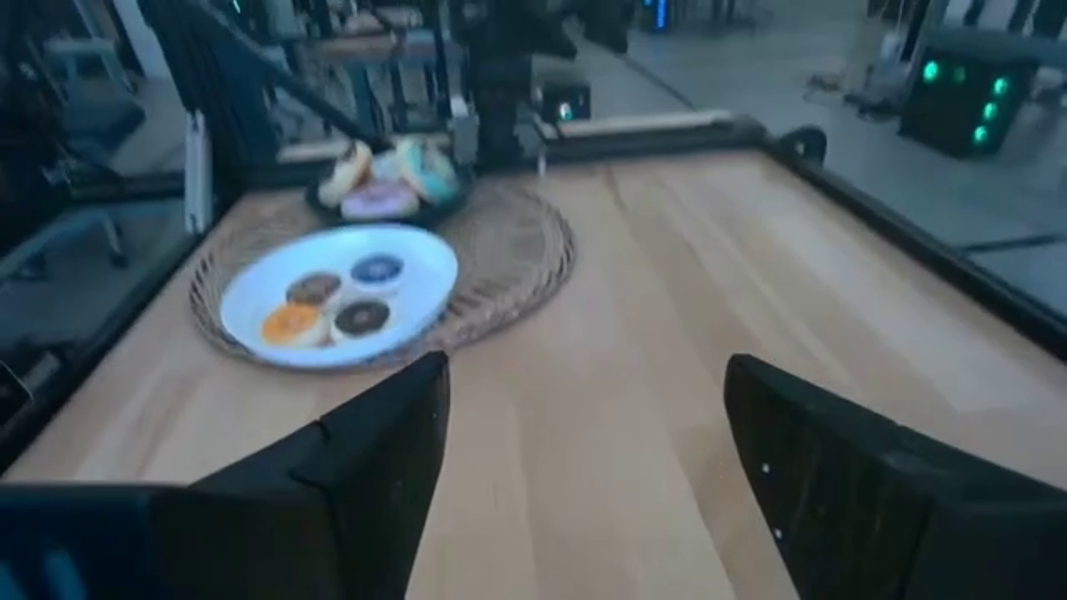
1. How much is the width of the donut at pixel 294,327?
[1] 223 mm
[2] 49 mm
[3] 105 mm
[2] 49 mm
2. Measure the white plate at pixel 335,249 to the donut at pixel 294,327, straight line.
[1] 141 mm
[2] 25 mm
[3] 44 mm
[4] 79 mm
[1] 141 mm
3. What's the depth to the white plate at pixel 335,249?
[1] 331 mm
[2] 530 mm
[2] 530 mm
